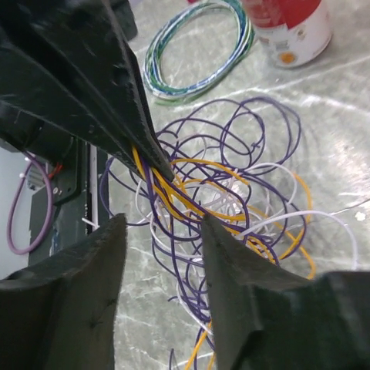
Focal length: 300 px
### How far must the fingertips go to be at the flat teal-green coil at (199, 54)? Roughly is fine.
roughly 33 centimeters

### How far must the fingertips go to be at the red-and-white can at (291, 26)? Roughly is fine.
roughly 23 centimeters

